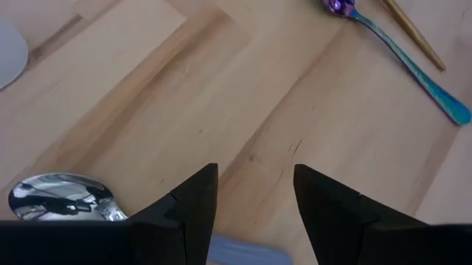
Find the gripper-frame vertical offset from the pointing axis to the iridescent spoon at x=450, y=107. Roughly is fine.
6 mm up
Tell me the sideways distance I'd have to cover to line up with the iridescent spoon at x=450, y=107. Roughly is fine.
180 mm to the right
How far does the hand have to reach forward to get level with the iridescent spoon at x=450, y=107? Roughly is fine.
112 mm
